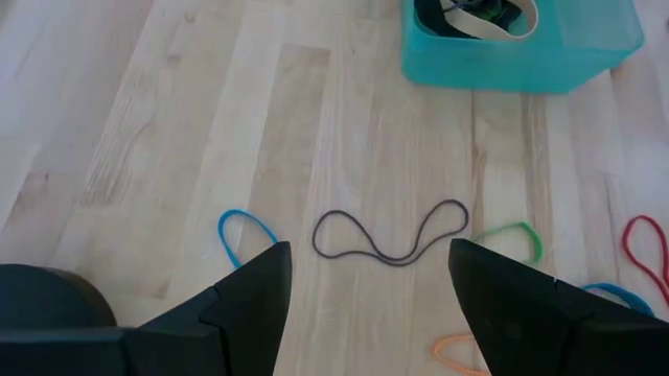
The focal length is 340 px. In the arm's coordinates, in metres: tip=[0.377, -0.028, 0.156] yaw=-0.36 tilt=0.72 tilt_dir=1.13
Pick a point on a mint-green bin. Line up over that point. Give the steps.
Mint-green bin: at (589, 34)
Where the gripper would land: (337, 291)
Error right in the picture ~ 0.233 m
Error up in the picture ~ 0.225 m
Picture right, in the arm's axes = (cos(yaw), sin(yaw)) = (cos(-0.36), sin(-0.36)) = (0.936, -0.352)
Picture up, in the arm's axes = (-sin(yaw), cos(yaw)) = (0.352, 0.936)
Move = error right * picture right + error up * picture up = 0.233 * (0.936, -0.352) + 0.225 * (0.352, 0.936) = (0.297, 0.129) m
New position = tip + move = (0.377, -0.028) + (0.297, 0.129) = (0.674, 0.101) m
Length of the move = sqrt(0.297**2 + 0.129**2) = 0.324 m
Lined up before moving (within 0.02 m)? 0.324 >= 0.02, so no
